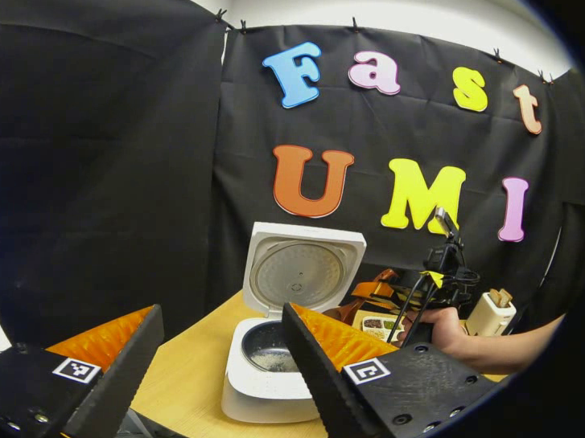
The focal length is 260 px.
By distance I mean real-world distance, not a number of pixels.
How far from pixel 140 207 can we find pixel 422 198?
1.099 meters

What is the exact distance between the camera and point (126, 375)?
7.1 centimetres

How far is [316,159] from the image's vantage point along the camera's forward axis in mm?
1059

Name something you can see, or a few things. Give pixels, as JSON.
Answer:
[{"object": "pale wooden counter", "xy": [193, 395]}, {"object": "small white toaster", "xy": [489, 313]}]

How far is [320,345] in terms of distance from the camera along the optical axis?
107 mm

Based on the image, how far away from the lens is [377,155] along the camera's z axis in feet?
3.293

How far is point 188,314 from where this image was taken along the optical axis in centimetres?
110.4

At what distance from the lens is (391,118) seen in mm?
971

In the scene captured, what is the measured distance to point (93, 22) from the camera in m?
0.386

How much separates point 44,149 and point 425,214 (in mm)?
1364

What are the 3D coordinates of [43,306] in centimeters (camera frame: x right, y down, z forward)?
(-75.8, 36.3, 48.5)

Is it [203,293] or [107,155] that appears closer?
[107,155]

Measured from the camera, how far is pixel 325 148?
1047 millimetres

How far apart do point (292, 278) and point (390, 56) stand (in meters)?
1.157

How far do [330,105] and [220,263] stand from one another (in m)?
0.963

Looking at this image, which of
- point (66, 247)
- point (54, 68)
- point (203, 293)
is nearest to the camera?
point (54, 68)

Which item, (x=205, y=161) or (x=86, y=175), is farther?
(x=205, y=161)

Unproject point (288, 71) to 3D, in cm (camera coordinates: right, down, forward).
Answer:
(2.1, -77.9, 102.5)
